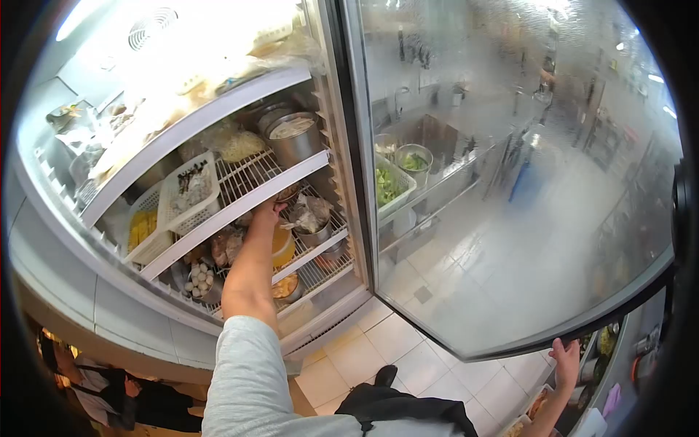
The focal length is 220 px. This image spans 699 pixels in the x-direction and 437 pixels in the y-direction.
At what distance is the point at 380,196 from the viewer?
2.942 ft

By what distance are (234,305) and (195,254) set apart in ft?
1.356

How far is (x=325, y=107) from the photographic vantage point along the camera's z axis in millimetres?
435

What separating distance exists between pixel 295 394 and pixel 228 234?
1.194m

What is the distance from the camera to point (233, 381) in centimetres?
16.8

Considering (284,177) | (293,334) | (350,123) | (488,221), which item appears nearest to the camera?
(350,123)

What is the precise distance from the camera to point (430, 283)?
1.487 metres

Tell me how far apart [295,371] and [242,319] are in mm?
1469

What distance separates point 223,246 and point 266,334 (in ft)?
1.308

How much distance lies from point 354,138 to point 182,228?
1.284ft

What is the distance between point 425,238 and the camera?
1.585m

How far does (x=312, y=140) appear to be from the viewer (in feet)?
1.516

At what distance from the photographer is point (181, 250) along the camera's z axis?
37.3 cm

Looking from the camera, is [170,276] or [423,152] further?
[423,152]

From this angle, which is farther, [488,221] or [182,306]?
[488,221]

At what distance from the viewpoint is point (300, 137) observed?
44.2 centimetres

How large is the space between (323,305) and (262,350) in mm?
888

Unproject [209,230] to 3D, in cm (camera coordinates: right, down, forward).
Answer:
(-28.3, 3.5, 39.3)

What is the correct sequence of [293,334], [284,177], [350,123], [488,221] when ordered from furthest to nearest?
1. [488,221]
2. [293,334]
3. [284,177]
4. [350,123]

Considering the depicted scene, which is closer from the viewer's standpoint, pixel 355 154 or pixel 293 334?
pixel 355 154

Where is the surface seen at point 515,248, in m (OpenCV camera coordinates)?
(1.555, 0.325, 1.631)

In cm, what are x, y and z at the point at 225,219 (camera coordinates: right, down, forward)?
(-24.5, 1.3, 40.1)

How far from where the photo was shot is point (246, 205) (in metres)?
0.414
